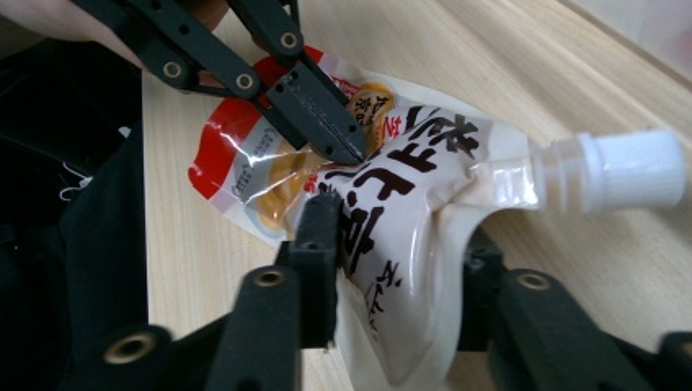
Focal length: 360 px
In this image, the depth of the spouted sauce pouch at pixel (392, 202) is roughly 8 centimetres.
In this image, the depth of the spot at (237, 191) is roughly 16 centimetres.
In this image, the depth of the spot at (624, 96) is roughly 11 centimetres.
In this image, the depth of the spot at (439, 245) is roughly 7 centimetres.
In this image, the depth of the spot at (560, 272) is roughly 10 centimetres.
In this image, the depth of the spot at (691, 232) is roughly 9 centimetres.
